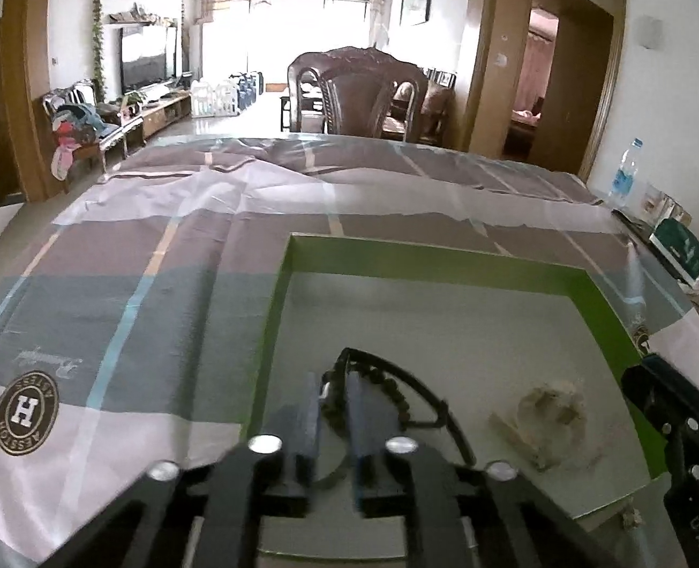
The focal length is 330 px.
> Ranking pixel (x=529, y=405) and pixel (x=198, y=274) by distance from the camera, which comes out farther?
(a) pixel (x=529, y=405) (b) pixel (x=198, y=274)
b
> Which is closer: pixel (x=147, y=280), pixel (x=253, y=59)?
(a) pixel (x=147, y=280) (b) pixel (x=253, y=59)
a
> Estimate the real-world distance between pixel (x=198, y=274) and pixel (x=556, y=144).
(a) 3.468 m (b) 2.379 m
a
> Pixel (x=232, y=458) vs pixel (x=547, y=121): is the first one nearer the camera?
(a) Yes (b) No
a
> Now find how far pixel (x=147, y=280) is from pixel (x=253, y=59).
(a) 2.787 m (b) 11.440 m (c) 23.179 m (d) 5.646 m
d
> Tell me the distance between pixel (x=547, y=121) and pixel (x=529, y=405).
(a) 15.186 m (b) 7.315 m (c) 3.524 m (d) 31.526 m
c
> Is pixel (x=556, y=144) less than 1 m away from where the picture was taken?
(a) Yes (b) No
b
